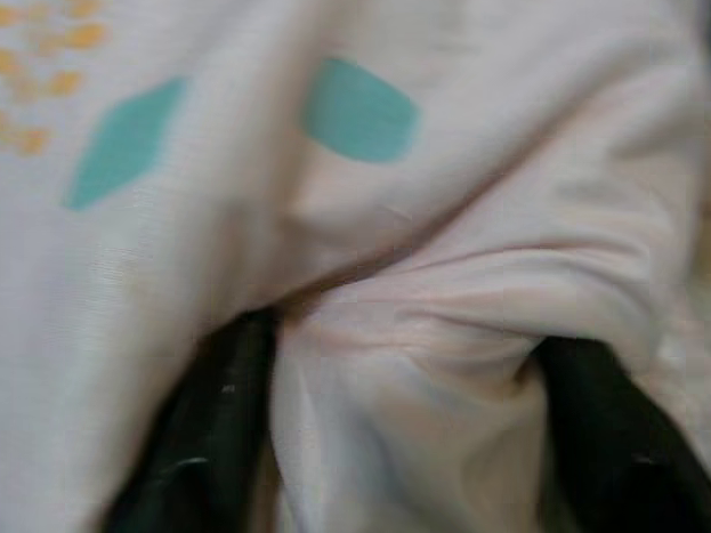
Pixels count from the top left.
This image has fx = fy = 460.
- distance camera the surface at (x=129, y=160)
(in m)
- around 0.073 m
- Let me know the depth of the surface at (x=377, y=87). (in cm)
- around 8.5 cm
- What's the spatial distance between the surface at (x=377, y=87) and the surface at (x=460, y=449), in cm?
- around 6.3 cm
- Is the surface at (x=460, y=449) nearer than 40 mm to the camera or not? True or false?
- false
